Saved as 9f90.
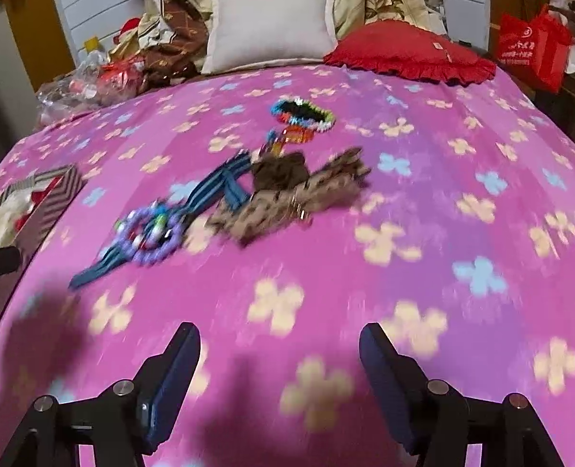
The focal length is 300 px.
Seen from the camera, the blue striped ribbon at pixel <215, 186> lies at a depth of 274 millimetres.
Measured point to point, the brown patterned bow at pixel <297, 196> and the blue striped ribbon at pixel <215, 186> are 84 millimetres apart.
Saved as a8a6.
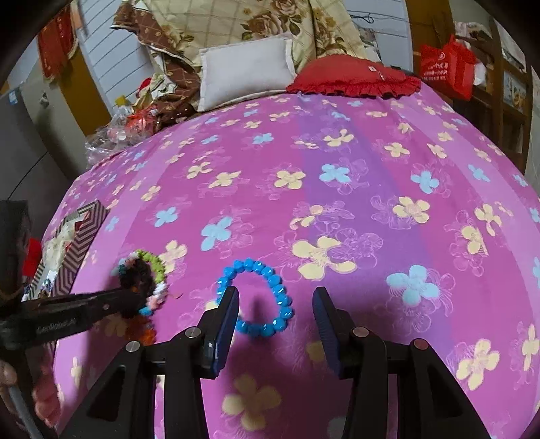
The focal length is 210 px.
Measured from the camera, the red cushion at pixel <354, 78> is 388 millimetres away.
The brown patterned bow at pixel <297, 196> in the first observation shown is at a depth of 241 millimetres.
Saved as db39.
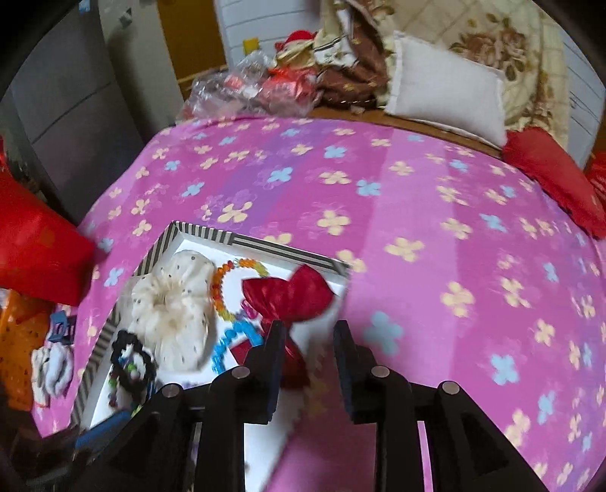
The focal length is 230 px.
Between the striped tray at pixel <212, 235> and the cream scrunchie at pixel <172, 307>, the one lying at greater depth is the striped tray.
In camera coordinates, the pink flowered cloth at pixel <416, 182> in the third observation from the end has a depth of 267 millimetres.
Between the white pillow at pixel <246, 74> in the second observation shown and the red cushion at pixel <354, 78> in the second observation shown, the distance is 441 millimetres.
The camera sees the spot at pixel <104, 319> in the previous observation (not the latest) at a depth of 169 millimetres.
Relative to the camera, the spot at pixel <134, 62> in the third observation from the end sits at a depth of 789 millimetres.
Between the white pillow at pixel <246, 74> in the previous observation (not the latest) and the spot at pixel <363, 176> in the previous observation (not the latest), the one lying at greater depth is the white pillow at pixel <246, 74> in the previous observation (not the latest).
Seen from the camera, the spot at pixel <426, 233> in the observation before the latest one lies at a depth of 151 millimetres.
